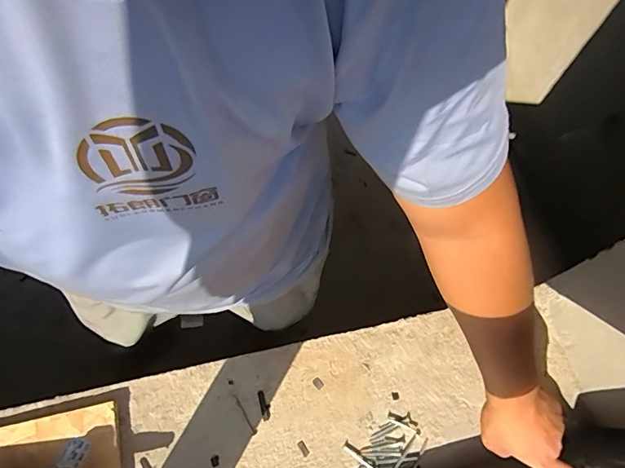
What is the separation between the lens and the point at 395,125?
0.809 feet

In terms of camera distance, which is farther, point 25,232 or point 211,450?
point 211,450

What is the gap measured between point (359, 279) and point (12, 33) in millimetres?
1403

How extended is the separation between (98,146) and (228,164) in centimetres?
6.5

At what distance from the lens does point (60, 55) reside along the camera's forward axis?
179mm

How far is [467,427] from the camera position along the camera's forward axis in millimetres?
631

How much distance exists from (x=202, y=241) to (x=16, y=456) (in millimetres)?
479

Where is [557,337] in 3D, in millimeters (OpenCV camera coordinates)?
(361, 153, 671)

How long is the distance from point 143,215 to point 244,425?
0.442m

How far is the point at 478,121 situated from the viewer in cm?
27.2

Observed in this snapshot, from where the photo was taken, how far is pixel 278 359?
658 mm

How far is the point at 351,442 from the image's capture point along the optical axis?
0.619 metres

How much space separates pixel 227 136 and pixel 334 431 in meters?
0.515

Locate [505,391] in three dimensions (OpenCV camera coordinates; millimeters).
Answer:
(197, 161, 464)

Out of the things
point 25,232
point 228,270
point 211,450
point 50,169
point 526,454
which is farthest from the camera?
point 211,450

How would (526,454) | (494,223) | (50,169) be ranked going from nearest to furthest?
(50,169) < (494,223) < (526,454)

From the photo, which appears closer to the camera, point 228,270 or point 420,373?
point 228,270

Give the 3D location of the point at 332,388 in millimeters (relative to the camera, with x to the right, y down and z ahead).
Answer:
(28, 219, 646)

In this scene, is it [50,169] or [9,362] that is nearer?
[50,169]

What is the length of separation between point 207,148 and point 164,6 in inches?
2.87

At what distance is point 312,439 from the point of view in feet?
2.032

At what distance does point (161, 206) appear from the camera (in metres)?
0.268

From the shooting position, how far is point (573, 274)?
2.003 feet
